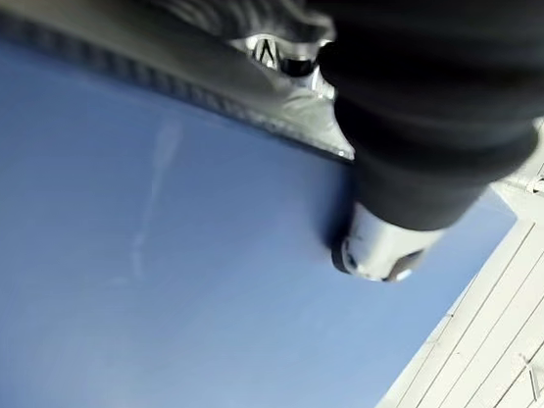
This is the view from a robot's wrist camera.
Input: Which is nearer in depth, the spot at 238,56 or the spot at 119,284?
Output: The spot at 119,284.
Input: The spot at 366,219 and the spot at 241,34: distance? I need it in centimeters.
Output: 6.8 cm.
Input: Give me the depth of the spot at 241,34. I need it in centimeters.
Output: 9.1 cm.
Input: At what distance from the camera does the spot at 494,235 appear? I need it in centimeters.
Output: 11.6 cm.
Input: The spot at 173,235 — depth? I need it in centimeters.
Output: 6.6 cm.
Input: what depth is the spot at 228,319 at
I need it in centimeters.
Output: 8.4 cm.
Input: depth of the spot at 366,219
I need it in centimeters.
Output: 6.6 cm.
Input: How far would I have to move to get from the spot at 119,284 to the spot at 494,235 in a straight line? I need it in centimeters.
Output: 13.3 cm.
